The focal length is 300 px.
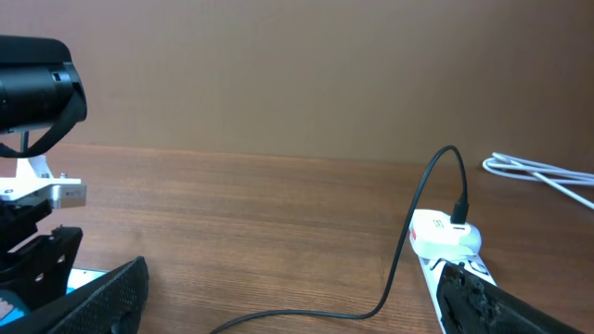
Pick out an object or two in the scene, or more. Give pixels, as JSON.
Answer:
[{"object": "cable", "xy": [395, 260]}]

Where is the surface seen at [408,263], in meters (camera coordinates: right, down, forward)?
(0.139, 0.117, 0.362)

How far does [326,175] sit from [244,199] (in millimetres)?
168

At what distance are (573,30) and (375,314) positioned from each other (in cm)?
57.2

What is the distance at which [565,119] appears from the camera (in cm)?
56.0

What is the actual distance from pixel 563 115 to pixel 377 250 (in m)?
0.479

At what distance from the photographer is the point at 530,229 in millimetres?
429

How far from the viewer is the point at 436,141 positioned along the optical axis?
0.604 metres

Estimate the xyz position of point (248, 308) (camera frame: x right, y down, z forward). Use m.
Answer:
(-0.046, 0.143, 0.301)

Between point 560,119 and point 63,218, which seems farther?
point 560,119

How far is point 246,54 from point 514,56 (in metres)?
0.480

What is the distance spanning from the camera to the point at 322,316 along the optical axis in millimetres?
293

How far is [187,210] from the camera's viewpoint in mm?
459

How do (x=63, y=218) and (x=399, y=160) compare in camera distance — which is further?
(x=399, y=160)

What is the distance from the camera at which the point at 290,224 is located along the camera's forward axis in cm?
43.1

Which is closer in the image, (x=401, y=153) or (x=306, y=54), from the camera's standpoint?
(x=306, y=54)

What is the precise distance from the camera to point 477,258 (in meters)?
0.334

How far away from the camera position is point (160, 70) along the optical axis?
1.971 feet
